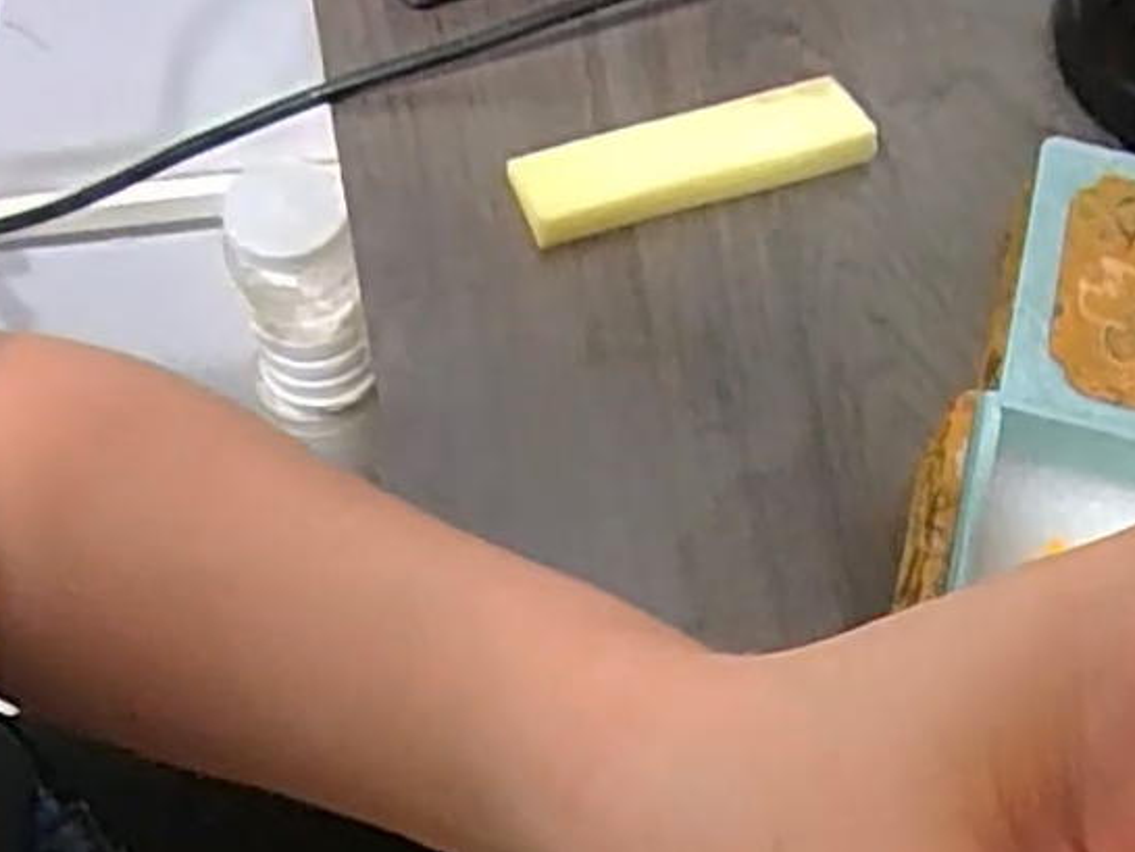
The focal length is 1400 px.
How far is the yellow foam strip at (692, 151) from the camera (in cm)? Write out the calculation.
Edge pixels: (520, 207), (869, 116)
Actual span ≈ 12.1 cm
Span in pixels = √((869 − 520)² + (207 − 116)²) = 361 px
Distance from the camera = focal length × actual span / span in pixels = 1400 × 12.1 / 361 = 46.9 cm
